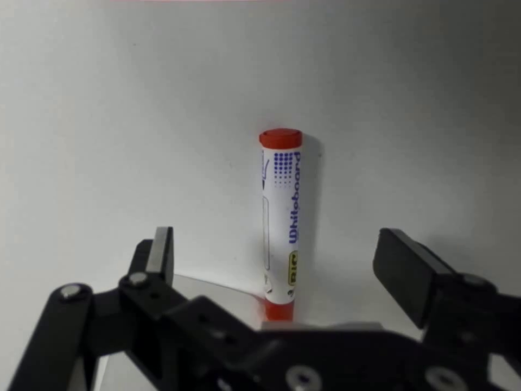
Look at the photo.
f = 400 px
(1) Does the marker stretch wider than 4 centimeters?
(A) Yes
(B) No
Solution: (B) No
